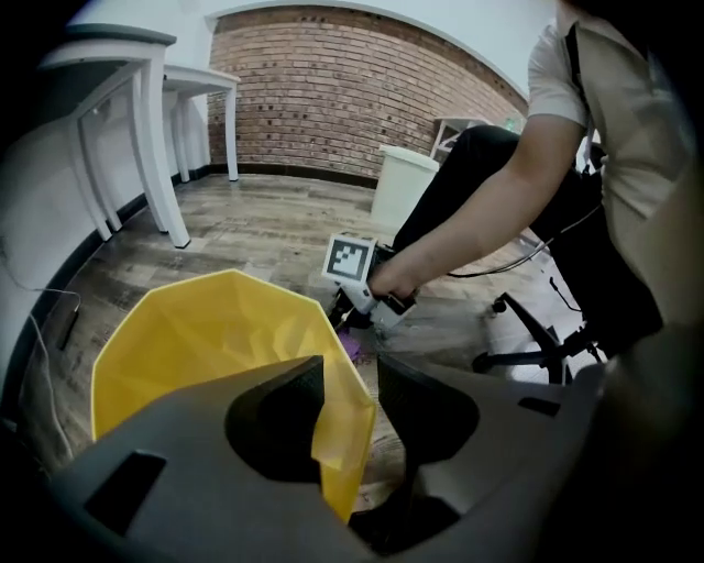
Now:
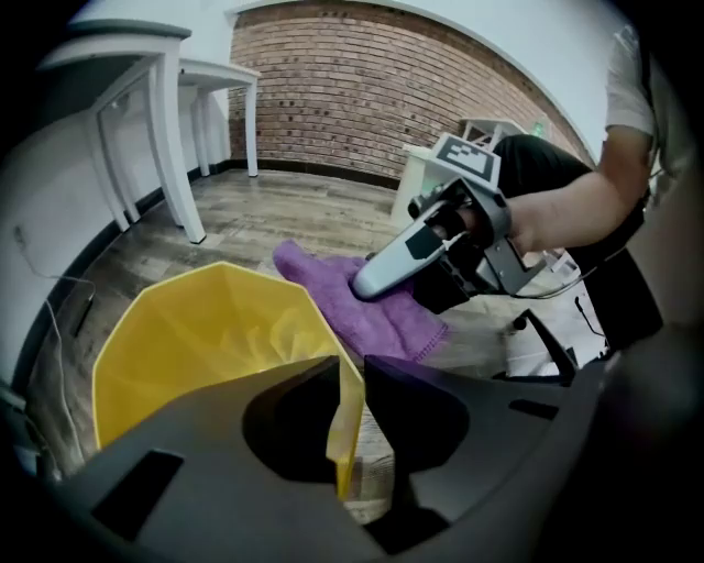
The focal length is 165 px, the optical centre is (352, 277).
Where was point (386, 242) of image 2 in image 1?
[367, 238]
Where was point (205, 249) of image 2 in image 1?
[190, 253]
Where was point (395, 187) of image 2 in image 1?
[373, 186]
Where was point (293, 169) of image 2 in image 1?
[273, 172]
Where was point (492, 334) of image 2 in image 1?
[473, 318]
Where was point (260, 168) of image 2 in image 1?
[240, 172]
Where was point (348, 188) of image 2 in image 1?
[328, 189]
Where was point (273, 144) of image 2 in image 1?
[252, 148]
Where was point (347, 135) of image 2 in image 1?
[325, 138]
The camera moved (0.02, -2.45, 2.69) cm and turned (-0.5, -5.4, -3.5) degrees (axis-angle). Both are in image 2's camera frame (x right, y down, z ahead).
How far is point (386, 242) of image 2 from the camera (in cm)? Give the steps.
Match in image 1: (367, 238)
Lens distortion: small
With the camera's turn undone = (367, 238) rotated by (0.5, 5.4, 3.5) degrees = (385, 237)
Parallax in y = 237 - 242 = -5 px, too small to triangulate
Depth ~ 74.6 cm
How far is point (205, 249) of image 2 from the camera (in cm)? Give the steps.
Match in image 1: (190, 253)
Lens distortion: too large to triangulate
Depth ~ 50.9 cm
